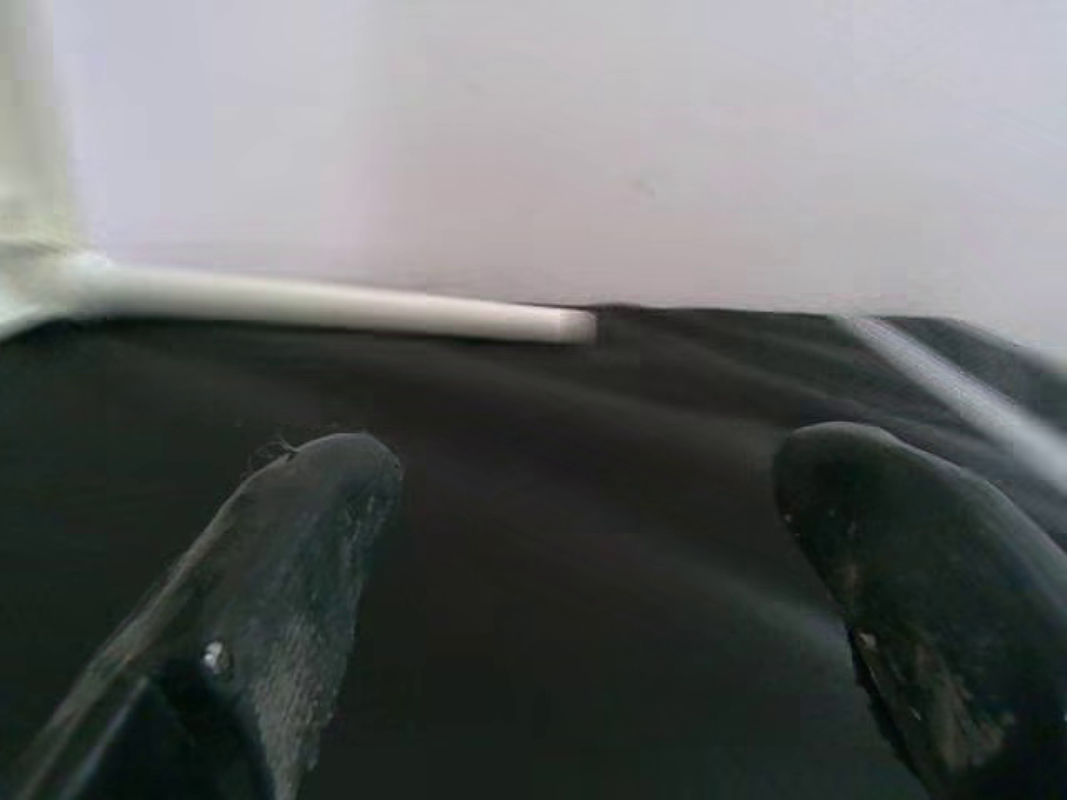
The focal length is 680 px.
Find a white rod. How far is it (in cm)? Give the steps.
Position in the image: (105, 287)
Opposite edges: (64, 281), (588, 341)
Size in pixels = √((588 − 64)² + (341 − 281)²) = 527 px
Actual size ≈ 39.3 cm
Distance from the camera = focal length × actual size / size in pixels = 680 × 39.3 / 527 = 50.7 cm
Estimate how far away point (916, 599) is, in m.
0.070
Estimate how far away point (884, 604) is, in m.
0.075
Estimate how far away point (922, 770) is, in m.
0.068
